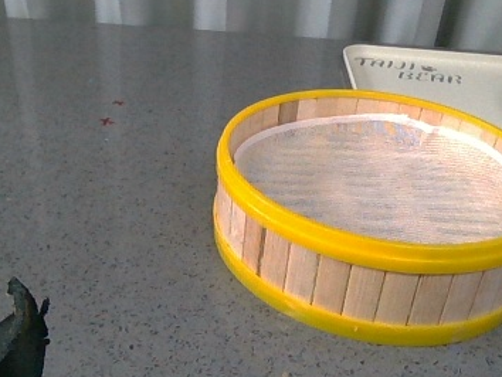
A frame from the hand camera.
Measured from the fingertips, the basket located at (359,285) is 20.8 cm away.
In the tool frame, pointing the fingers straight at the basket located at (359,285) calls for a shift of 6.3 cm to the right and 11.7 cm down.
